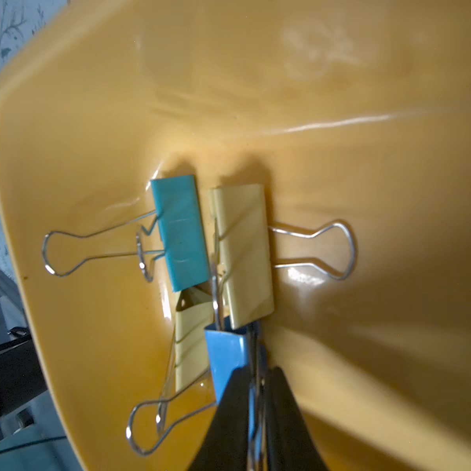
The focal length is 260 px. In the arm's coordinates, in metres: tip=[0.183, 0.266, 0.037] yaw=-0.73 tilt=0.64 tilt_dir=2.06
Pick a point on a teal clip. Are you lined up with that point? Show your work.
Teal clip: at (180, 232)
Spot straight below the gripper: (293, 344)
Offset right in the picture ~ -0.053 m
Offset up in the picture ~ 0.041 m
Picture right, in the arm's axes = (cos(yaw), sin(yaw)) = (cos(-0.73), sin(-0.73)) = (0.745, -0.667)
Picture up, in the arm's axes = (-sin(yaw), cos(yaw)) = (0.667, 0.745)
Move = offset right * picture right + offset up * picture up = -0.053 * (0.745, -0.667) + 0.041 * (0.667, 0.745) = (-0.012, 0.066) m
New position = tip + move = (0.183, 0.266) + (-0.012, 0.066) = (0.171, 0.332) m
Length of the move = sqrt((-0.012)**2 + 0.066**2) = 0.067 m
Lined up (within 0.02 m)? 0.067 >= 0.02, so no
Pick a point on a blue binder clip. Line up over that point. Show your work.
Blue binder clip: at (226, 350)
Spot straight below the gripper: (293, 344)
Offset right in the picture ~ -0.018 m
Offset up in the picture ~ 0.003 m
Picture right, in the arm's axes = (cos(yaw), sin(yaw)) = (cos(-0.73), sin(-0.73)) = (0.745, -0.667)
Picture up, in the arm's axes = (-sin(yaw), cos(yaw)) = (0.667, 0.745)
Move = offset right * picture right + offset up * picture up = -0.018 * (0.745, -0.667) + 0.003 * (0.667, 0.745) = (-0.011, 0.014) m
New position = tip + move = (0.183, 0.266) + (-0.011, 0.014) = (0.172, 0.280) m
Length of the move = sqrt((-0.011)**2 + 0.014**2) = 0.018 m
Lined up before moving (within 0.02 m)? 0.018 < 0.02, so yes
